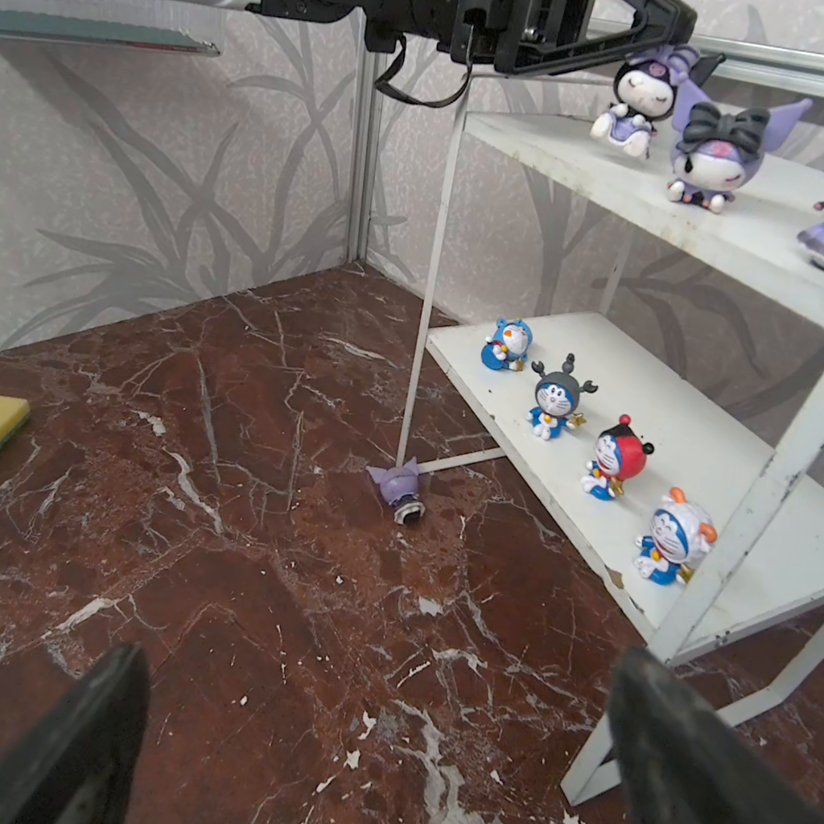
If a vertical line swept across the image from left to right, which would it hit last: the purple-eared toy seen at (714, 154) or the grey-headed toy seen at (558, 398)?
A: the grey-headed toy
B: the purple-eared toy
B
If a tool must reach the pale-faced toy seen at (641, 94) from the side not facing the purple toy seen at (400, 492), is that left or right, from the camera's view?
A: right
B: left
A
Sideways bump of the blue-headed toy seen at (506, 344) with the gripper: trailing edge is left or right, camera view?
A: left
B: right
A
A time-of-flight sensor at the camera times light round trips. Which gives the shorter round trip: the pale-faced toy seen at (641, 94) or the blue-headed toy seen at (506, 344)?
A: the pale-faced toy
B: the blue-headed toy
A
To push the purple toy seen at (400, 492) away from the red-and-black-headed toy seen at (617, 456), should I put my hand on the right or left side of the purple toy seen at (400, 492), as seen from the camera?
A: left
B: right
B
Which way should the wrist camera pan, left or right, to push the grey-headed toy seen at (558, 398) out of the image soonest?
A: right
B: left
B
